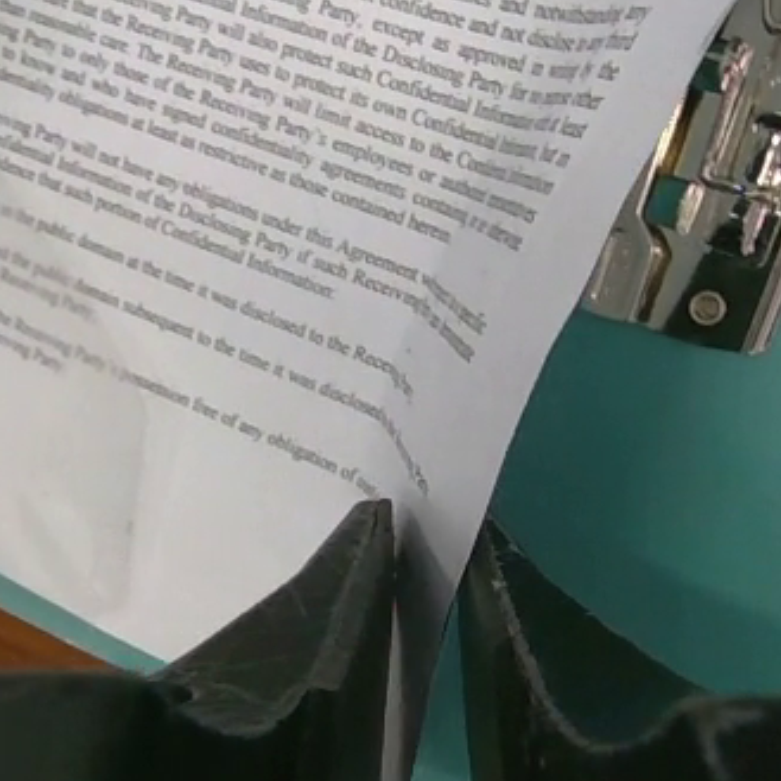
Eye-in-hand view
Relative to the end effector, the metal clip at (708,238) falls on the right.
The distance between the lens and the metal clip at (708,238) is 15cm.
